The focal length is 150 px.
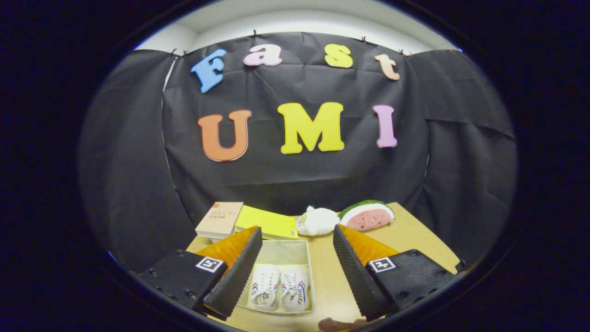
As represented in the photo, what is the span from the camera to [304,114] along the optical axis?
2.153 ft

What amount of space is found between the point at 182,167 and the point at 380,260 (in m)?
0.983

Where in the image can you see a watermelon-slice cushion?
(368,216)

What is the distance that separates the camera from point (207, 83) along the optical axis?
56.1 cm

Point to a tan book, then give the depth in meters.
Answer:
[220,219], 0.481 meters

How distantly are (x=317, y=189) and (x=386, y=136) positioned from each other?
1.628ft

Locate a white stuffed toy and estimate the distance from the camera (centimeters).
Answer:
(318,220), 48.7 centimeters

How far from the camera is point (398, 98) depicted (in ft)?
1.975

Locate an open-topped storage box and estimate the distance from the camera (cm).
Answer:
(281, 251), 35.3 cm

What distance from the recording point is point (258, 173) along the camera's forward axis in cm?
71.9

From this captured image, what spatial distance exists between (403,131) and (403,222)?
0.571 m

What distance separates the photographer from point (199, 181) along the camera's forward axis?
71.4cm

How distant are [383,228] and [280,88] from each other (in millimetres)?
870

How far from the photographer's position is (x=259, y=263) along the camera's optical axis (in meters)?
0.345

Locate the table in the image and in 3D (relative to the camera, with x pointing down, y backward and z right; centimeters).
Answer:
(415, 235), at (30.1, -39.3, 46.3)

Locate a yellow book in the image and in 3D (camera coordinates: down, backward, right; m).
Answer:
(267, 221), at (0.218, -0.508, -0.117)

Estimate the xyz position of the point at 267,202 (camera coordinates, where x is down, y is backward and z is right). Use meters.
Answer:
(0.196, -0.758, -0.168)

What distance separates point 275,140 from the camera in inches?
27.04

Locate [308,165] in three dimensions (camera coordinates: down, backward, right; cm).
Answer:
(-2.3, -72.1, 4.5)

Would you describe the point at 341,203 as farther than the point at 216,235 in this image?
Yes

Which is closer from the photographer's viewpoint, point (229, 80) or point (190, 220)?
point (229, 80)

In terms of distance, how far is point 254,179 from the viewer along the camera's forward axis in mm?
725

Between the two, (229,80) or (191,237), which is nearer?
(229,80)
